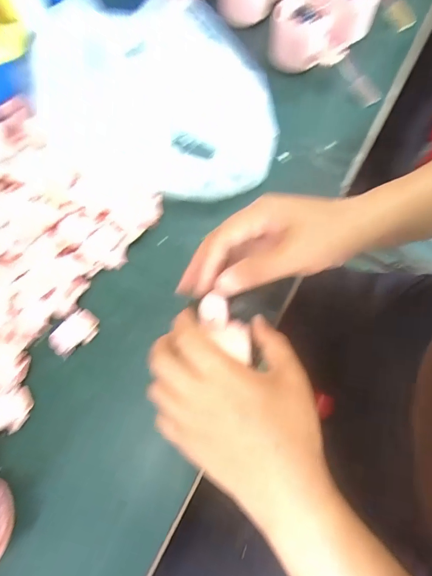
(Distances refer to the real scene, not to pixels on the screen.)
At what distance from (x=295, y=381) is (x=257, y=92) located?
1.005 feet

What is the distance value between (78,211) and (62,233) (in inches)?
0.96

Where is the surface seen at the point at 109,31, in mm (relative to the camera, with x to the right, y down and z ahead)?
(-104, -249, 355)

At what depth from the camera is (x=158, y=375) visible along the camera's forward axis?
0.841 ft

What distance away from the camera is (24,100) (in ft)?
1.182

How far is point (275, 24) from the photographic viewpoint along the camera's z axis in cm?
39.0

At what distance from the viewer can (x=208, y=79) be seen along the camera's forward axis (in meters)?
0.387

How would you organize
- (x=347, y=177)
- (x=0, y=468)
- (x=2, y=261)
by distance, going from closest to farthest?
(x=0, y=468)
(x=2, y=261)
(x=347, y=177)

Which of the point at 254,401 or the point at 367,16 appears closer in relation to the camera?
the point at 254,401

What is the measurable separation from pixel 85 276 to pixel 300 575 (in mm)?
282

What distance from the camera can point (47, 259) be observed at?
33.3 cm

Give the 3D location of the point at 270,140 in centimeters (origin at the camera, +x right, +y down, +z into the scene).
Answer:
(5.6, -15.4, 37.7)

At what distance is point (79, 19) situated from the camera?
1.113 feet

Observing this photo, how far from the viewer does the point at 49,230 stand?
1.085 ft

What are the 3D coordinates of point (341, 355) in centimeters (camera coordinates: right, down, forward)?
(15.7, 8.5, 45.1)

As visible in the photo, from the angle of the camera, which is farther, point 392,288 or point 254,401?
point 392,288

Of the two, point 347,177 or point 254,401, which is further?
point 347,177

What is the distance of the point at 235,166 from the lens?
0.357m

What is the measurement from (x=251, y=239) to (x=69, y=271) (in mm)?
176

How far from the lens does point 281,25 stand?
386 millimetres

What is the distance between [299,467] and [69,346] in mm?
216

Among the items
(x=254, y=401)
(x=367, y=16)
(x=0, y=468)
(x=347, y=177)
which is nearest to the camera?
(x=254, y=401)

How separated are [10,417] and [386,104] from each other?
0.492m
